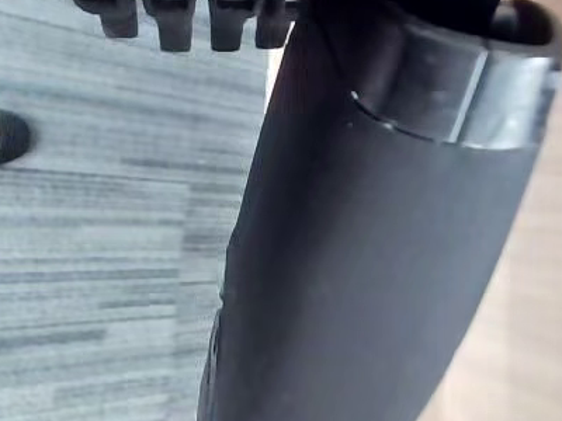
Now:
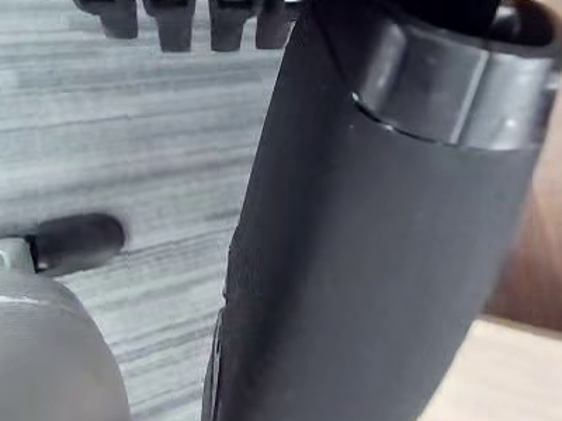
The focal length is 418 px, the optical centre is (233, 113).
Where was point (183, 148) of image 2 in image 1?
[119, 80]
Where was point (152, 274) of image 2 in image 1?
[44, 200]
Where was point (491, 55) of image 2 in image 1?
on the gripper
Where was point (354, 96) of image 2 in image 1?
on the gripper
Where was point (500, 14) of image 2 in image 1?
on the gripper
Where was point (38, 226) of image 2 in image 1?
out of view
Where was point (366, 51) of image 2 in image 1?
on the gripper
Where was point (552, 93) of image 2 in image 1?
on the gripper
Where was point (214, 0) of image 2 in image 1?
on the gripper
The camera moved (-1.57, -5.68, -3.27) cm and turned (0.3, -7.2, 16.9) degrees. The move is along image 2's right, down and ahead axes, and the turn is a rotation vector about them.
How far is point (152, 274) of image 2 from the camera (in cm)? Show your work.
In image 1: (44, 200)
Lens distortion: small
With the camera's turn undone = (44, 200) rotated by (-0.3, 7.2, -16.9) degrees = (135, 240)
Shift in y = 240 - 274 = -34 px
Pixels from centre = 240 - 113 = 127 px
Depth = (focal length * move down - pixels from centre * move ahead) / shift = (418 * (-5.68) - 127 * (-3.27)) / (-34) = (-2374.24 - (-415.29)) / (-34) = -1958.95 / (-34) = 57.6 cm
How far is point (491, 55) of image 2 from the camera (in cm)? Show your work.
In image 1: it moves with the camera, so can't triangulate
Depth ≈ 3.9 cm
